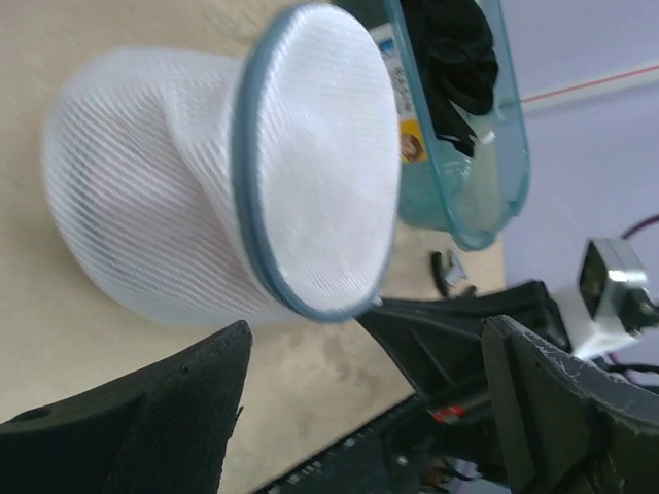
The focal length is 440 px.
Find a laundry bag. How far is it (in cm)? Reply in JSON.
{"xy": [221, 159], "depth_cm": 16.5}
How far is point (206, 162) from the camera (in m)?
0.17
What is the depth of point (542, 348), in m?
0.12
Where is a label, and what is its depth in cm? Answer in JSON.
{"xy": [413, 148], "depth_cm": 42.5}
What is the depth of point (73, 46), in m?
0.25
